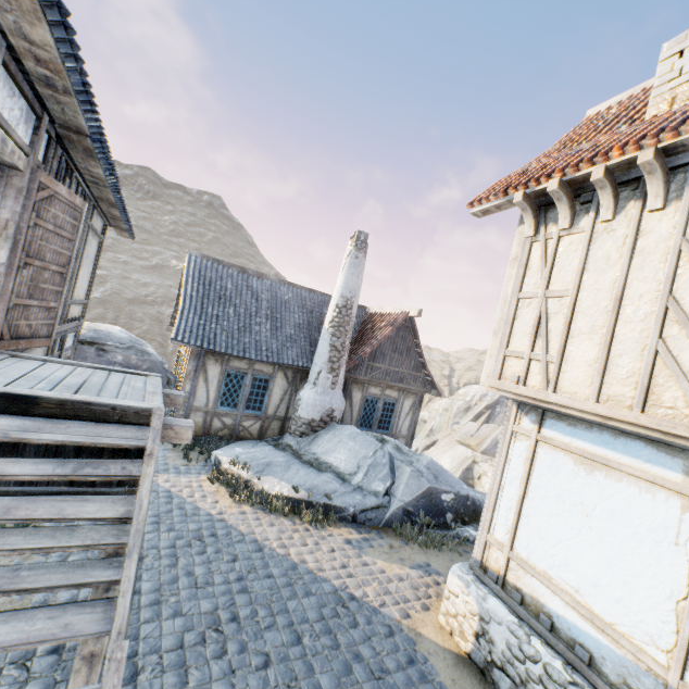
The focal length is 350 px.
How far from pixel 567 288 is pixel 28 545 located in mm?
5983

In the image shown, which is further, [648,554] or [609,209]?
[609,209]

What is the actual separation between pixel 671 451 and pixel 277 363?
9.82 meters

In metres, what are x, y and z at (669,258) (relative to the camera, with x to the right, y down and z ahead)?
(3.46, -0.92, 3.70)

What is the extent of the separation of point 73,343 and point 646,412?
38.1 feet

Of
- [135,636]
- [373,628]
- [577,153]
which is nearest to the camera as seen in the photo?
[135,636]

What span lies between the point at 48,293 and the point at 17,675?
4.34 m

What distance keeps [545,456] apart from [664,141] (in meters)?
4.03

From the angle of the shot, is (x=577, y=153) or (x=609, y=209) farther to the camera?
(x=577, y=153)

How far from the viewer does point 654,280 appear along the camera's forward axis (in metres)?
3.82

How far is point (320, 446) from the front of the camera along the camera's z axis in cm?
1082

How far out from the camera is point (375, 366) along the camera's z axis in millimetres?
13144

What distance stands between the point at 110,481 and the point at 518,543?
538 cm

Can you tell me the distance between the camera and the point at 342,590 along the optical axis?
5997 mm

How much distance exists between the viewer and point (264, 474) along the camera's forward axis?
30.3ft

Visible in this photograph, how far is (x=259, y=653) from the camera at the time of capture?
14.7 ft

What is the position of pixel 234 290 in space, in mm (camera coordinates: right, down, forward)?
(-3958, -1926, 12445)

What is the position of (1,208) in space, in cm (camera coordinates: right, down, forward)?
(-387, -154, 392)

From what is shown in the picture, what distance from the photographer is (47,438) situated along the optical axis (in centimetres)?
274

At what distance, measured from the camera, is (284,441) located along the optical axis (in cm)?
1157

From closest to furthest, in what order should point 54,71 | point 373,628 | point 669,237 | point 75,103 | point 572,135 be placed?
point 54,71
point 75,103
point 669,237
point 373,628
point 572,135

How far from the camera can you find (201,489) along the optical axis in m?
8.24

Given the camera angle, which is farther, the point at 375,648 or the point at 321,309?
the point at 321,309
